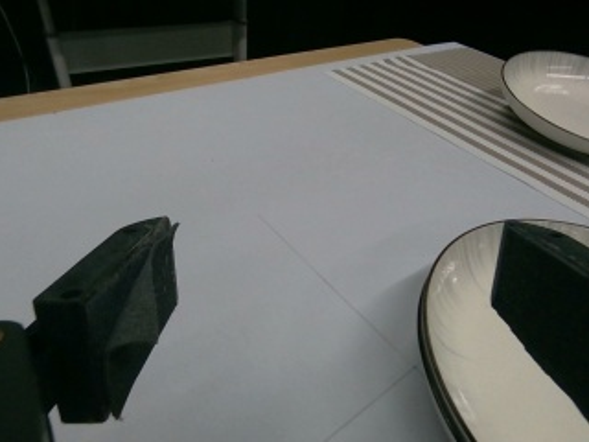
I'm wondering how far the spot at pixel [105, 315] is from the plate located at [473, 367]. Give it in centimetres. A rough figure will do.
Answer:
Somewhere around 17 cm.
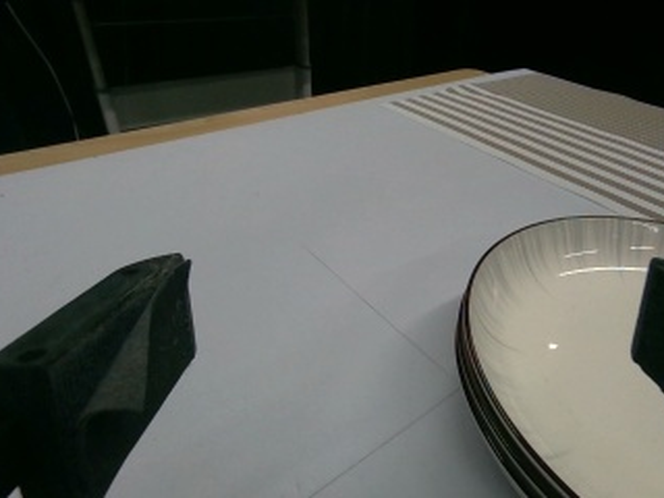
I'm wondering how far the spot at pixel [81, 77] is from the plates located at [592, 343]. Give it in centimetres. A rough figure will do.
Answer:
Somewhere around 168 cm.
